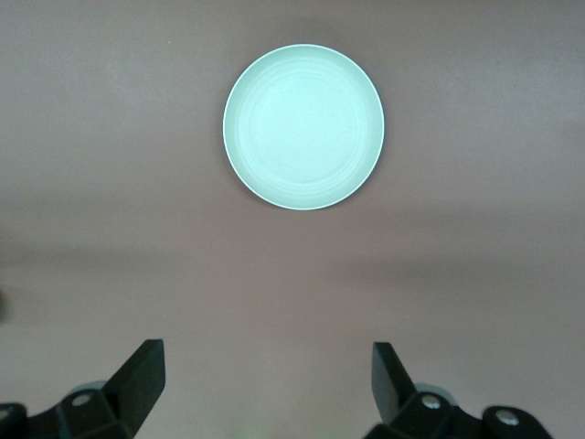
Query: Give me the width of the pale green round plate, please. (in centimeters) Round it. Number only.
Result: 22
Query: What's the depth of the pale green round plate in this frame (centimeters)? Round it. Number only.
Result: 51
